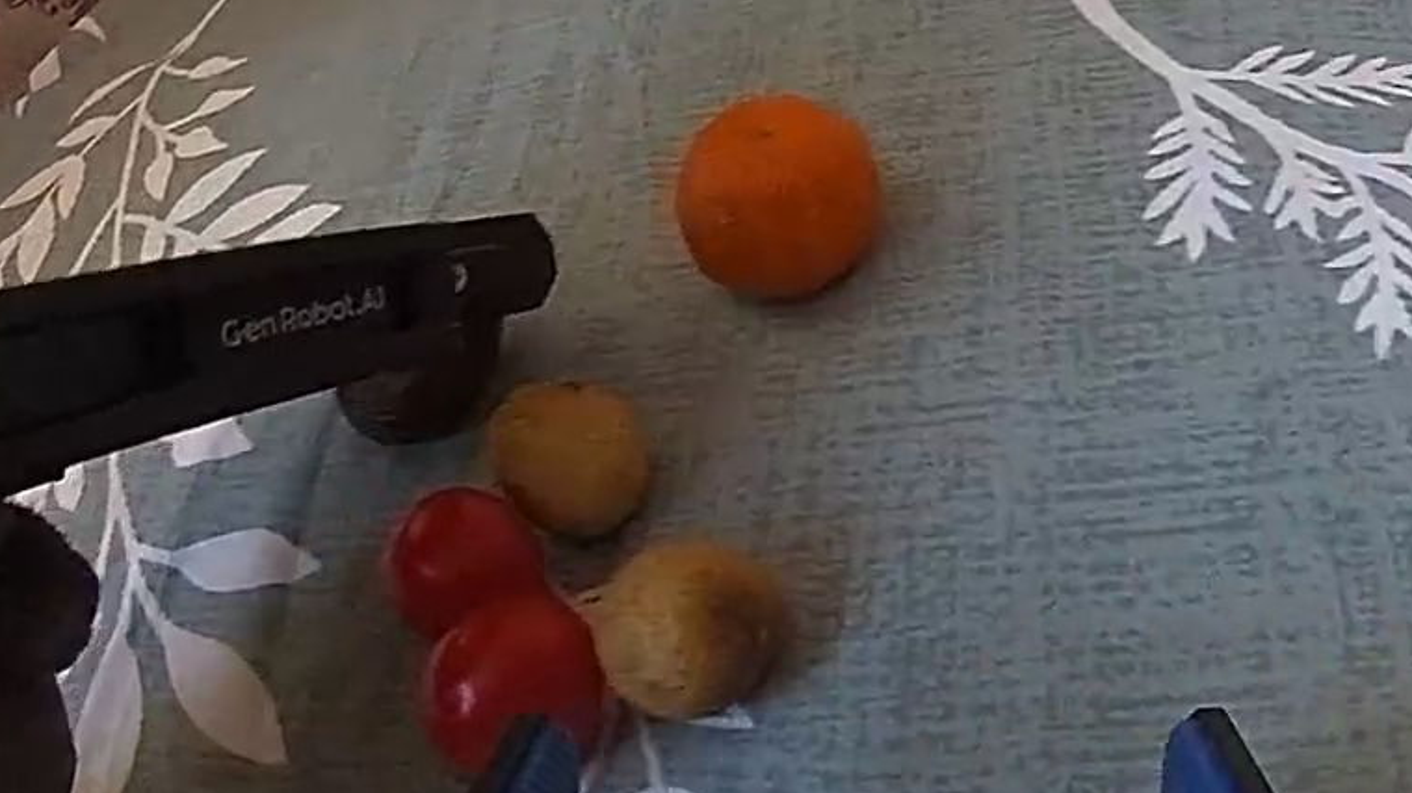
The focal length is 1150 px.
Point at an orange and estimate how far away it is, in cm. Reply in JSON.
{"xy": [773, 186], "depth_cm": 20.3}
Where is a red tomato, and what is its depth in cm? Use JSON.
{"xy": [463, 546], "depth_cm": 17.1}
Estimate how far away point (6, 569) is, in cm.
12.4
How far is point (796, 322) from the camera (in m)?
0.22
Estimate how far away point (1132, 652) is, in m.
0.16
